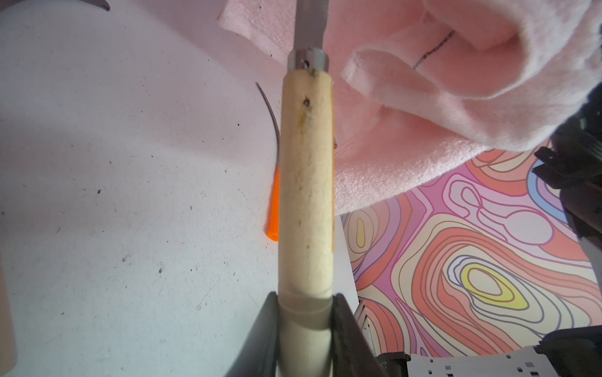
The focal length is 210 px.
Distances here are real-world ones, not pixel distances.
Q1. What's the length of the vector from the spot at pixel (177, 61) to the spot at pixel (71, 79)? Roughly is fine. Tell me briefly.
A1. Estimated: 5 inches.

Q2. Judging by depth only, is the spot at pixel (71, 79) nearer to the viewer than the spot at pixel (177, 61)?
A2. Yes.

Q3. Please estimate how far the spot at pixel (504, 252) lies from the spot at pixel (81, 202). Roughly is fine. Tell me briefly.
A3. 33 inches

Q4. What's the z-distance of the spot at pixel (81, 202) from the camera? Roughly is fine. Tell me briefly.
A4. Somewhere near 6 inches.

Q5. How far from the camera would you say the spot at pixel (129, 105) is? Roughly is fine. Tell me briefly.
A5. Somewhere near 8 inches.

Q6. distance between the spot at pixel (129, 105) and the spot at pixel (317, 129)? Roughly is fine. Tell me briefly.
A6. Estimated: 9 inches.

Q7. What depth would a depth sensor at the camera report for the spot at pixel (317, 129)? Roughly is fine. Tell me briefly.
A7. Its depth is about 3 inches.

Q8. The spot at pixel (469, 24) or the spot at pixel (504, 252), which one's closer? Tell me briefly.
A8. Looks like the spot at pixel (469, 24).

